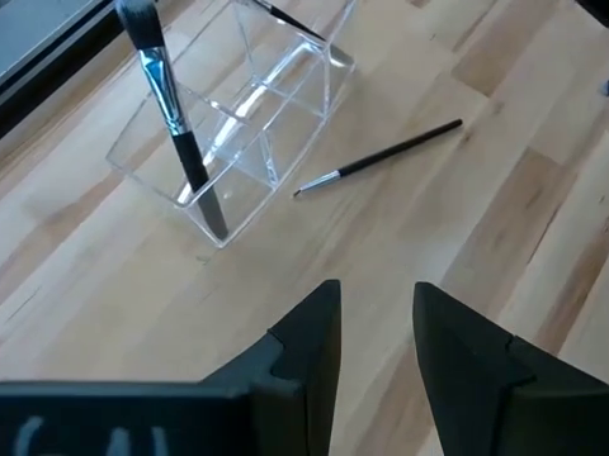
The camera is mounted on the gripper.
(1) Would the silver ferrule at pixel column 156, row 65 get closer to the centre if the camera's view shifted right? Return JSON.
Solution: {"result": "no"}
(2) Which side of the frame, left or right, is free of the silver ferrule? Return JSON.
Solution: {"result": "right"}
